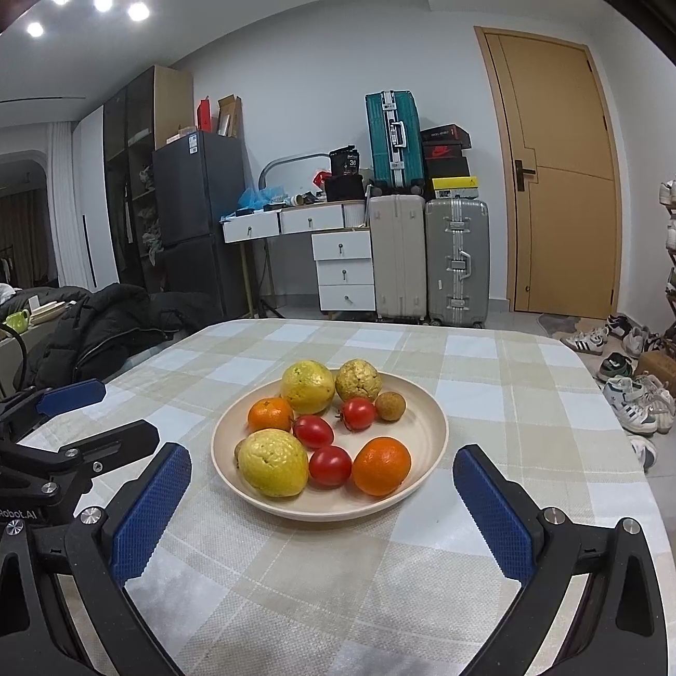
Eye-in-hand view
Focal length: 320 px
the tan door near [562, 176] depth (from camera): 155.3 cm
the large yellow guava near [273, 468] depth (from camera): 21.0 cm
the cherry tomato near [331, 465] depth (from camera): 22.7 cm
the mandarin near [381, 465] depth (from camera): 20.8 cm
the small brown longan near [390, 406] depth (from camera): 29.8 cm
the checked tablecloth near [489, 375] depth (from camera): 37.5 cm
